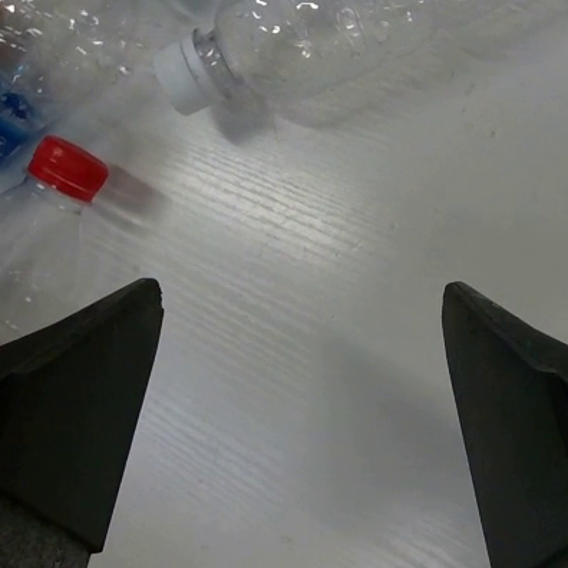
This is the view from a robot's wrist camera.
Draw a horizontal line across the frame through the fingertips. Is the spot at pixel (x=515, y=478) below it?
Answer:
Yes.
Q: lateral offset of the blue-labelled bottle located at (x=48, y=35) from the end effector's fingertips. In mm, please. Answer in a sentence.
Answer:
The lateral offset of the blue-labelled bottle located at (x=48, y=35) from the gripper fingertips is 134 mm left.
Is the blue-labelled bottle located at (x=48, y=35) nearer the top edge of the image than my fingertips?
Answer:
Yes.
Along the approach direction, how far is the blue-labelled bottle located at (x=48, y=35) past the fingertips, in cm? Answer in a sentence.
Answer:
Ignoring sideways offset, the blue-labelled bottle located at (x=48, y=35) is ahead of the fingertips along the tool axis by 17.1 cm.
